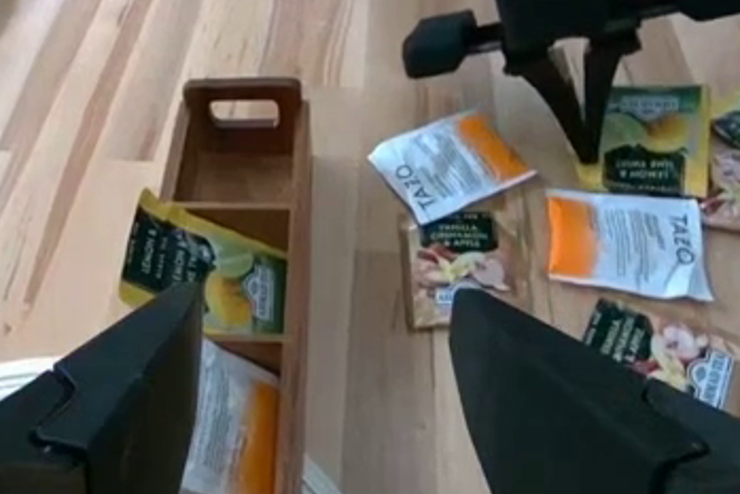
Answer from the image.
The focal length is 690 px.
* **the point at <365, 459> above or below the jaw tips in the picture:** Below.
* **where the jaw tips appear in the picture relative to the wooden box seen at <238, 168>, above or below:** Below.
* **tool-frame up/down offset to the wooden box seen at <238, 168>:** Down: 72 mm.
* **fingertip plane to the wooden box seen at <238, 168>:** 317 mm.
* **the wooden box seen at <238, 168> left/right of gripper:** Left.
